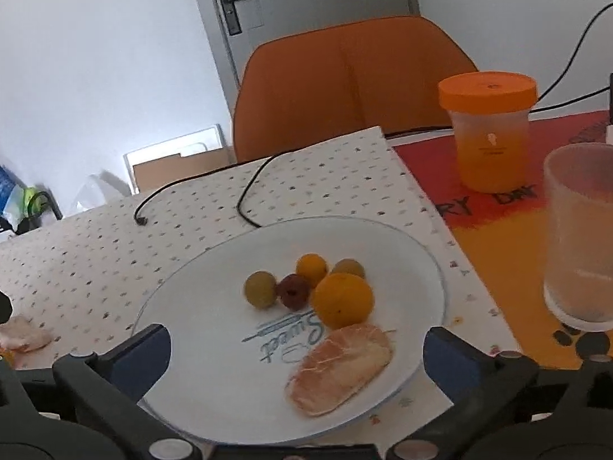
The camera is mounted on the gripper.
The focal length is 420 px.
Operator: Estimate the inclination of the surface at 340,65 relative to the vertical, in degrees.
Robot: 25°
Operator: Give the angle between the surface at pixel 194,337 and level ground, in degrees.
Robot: 35°
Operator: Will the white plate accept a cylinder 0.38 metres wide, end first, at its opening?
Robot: no
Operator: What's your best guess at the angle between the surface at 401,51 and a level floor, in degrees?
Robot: 64°
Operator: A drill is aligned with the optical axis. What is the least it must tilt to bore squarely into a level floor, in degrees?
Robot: 59°
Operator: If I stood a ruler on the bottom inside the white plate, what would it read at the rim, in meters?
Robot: 0.03 metres
